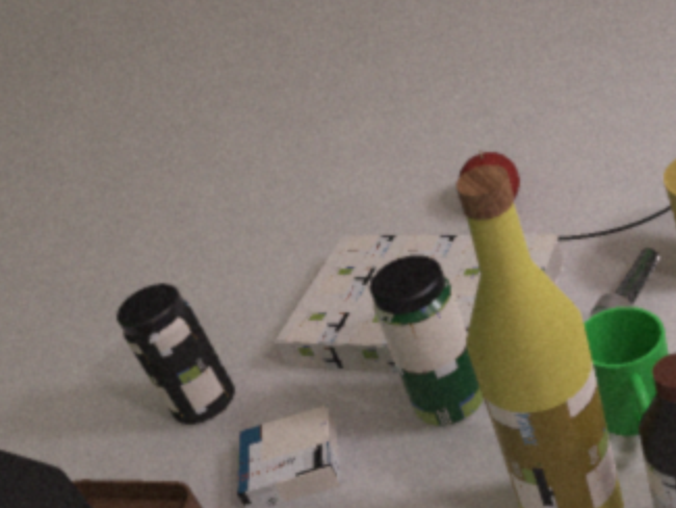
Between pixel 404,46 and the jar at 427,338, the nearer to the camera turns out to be the jar at 427,338.
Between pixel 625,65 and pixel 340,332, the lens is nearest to pixel 340,332.
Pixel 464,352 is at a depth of 80.2 cm.
